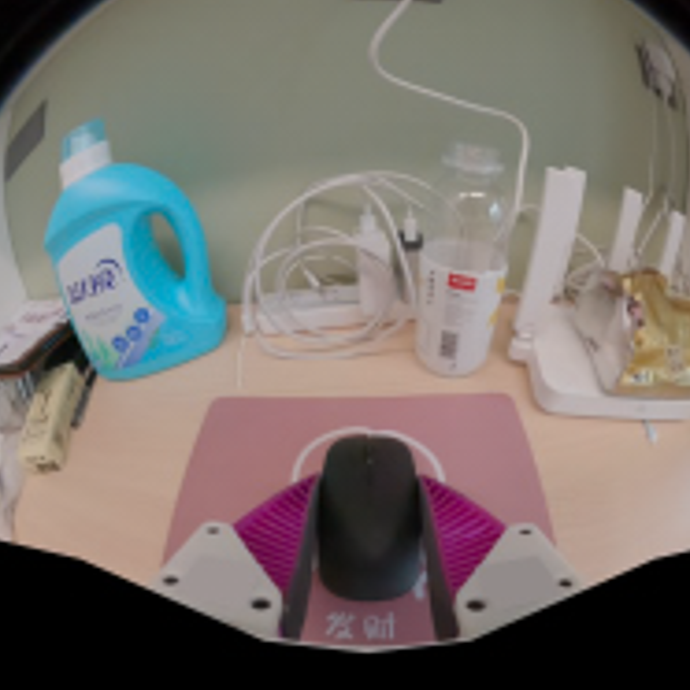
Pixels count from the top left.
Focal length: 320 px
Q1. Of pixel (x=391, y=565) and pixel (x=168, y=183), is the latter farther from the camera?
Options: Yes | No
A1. Yes

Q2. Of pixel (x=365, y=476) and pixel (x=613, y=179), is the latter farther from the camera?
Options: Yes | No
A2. Yes

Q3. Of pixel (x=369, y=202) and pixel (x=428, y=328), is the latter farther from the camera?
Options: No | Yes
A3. No

